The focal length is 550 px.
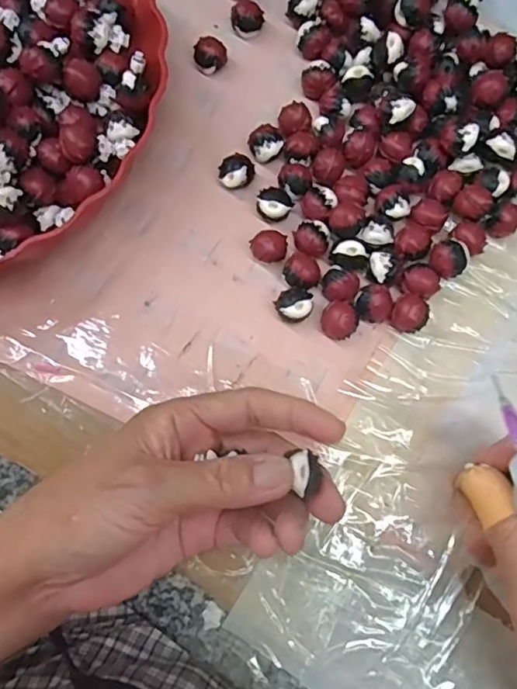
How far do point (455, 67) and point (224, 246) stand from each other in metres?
0.18

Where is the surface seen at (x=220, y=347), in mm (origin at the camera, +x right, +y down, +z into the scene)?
(-20, 2, 296)

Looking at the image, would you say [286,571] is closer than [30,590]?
No

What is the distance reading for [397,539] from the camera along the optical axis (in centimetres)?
27.5

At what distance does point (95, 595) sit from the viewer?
231mm

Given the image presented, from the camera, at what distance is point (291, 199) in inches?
12.27

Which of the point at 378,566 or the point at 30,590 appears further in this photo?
the point at 378,566

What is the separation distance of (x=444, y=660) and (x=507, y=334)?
16.9 cm

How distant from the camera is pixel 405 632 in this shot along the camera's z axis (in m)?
0.27

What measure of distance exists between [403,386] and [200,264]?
13.0 centimetres

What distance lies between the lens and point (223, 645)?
268 millimetres

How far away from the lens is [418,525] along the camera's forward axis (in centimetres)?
27.7

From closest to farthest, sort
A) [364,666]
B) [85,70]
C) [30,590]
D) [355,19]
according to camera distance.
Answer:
[30,590] < [364,666] < [85,70] < [355,19]

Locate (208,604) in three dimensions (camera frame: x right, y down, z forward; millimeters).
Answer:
(-25, 128, 271)

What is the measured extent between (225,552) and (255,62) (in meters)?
0.29

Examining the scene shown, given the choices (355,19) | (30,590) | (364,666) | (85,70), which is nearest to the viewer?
(30,590)

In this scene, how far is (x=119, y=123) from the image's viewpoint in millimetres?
298

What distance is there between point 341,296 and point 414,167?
86 millimetres

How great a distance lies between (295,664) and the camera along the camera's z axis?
264 millimetres

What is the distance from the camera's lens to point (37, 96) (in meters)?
0.30

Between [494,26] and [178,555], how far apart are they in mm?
352

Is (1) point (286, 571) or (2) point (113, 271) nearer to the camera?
(1) point (286, 571)

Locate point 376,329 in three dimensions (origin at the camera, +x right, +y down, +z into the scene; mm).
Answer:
(65, -8, 303)
